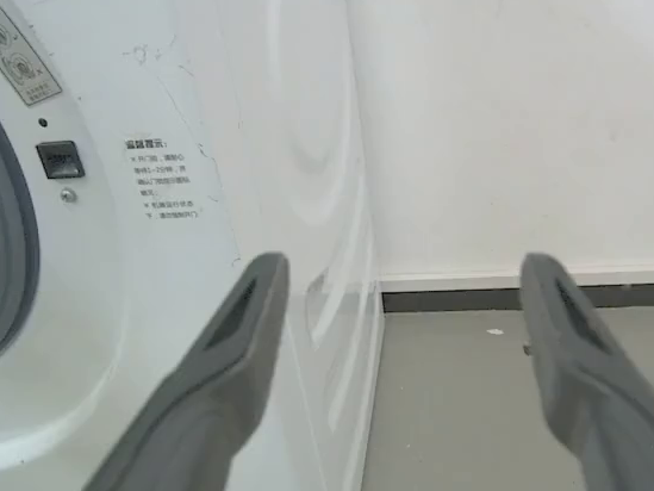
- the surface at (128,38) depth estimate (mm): 290
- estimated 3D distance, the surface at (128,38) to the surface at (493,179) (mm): 635
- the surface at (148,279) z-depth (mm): 360
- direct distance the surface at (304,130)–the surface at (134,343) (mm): 221
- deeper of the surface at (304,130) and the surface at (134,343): surface at (304,130)
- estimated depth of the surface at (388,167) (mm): 851
